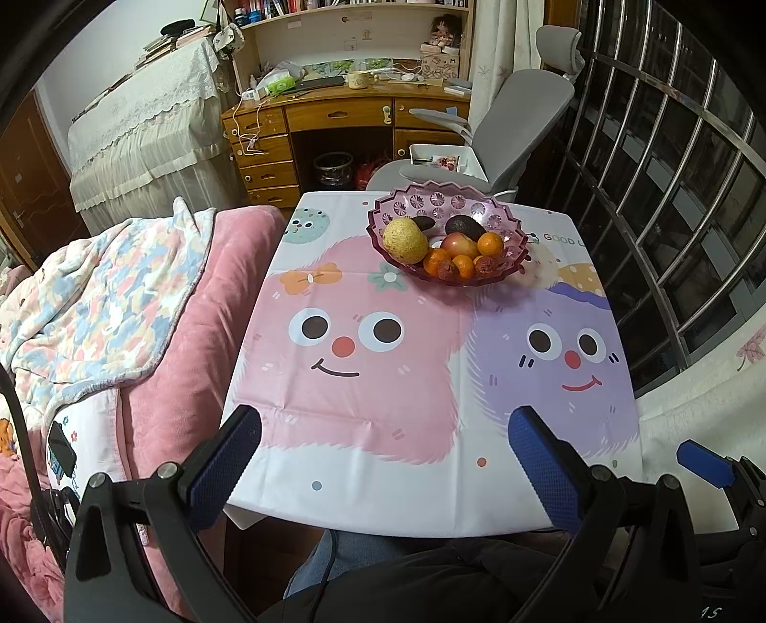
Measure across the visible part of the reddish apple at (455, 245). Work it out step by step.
Actual size ≈ 5.7 cm
Edge pixels: (441, 245), (476, 246)
Apparent size = sqrt((476 - 441)^2 + (246 - 245)^2) = 35 px
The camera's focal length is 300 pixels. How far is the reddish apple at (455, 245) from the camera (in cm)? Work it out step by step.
Distance = focal length * actual size / apparent size = 300 * 5.7 / 35 = 48.9 cm
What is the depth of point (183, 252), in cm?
75.2
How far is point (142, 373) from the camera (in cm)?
53.1
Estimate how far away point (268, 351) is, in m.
0.435
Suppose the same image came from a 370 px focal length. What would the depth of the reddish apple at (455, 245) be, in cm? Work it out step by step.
Distance = focal length * actual size / apparent size = 370 * 5.7 / 35 = 60.3 cm
